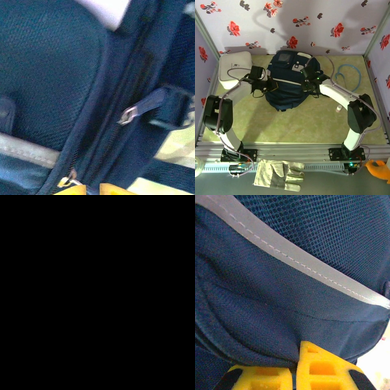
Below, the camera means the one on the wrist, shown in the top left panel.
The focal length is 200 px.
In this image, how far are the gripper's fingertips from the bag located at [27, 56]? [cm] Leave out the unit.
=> 8.5
